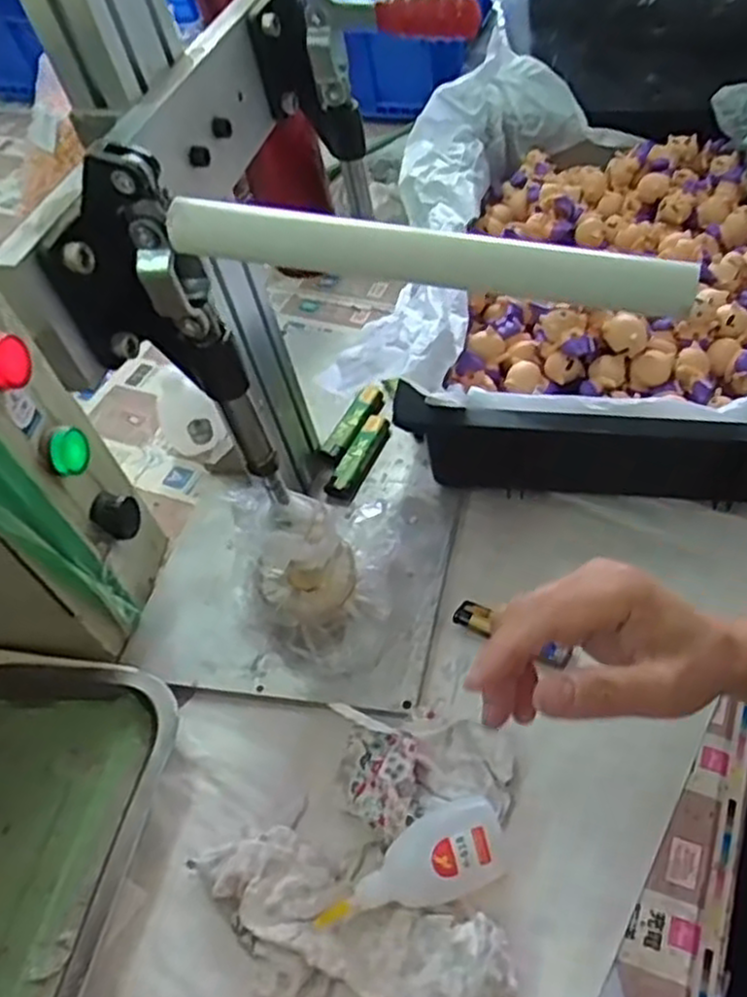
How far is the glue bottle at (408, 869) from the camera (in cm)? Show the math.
Edges: (314, 920), (502, 826)
Actual size ≈ 11.1 cm
Apparent size = sqrt((502 - 314)^2 + (920 - 826)^2) = 210 px
Focal length ≈ 760 px
Depth = focal length * actual size / apparent size = 760 * 11.1 / 210 = 40.2 cm
